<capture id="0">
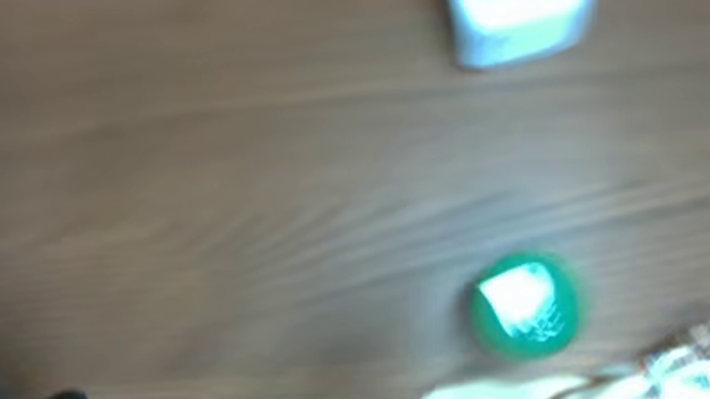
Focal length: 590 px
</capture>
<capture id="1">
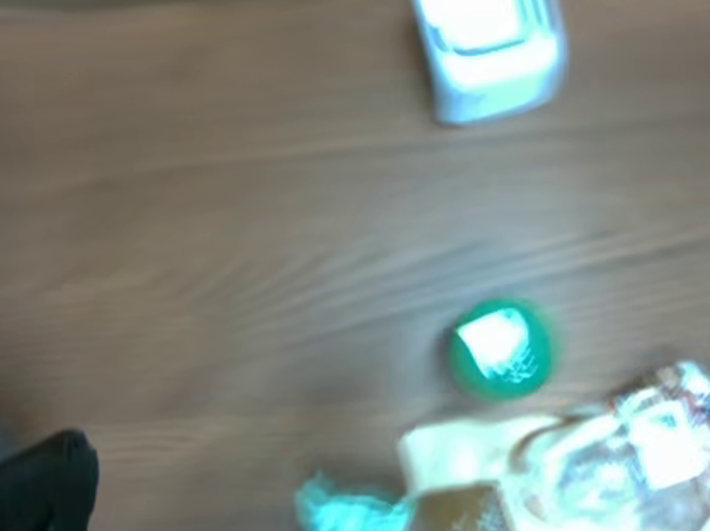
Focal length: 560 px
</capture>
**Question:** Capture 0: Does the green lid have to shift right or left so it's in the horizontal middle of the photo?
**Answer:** left

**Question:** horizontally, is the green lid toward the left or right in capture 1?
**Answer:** right

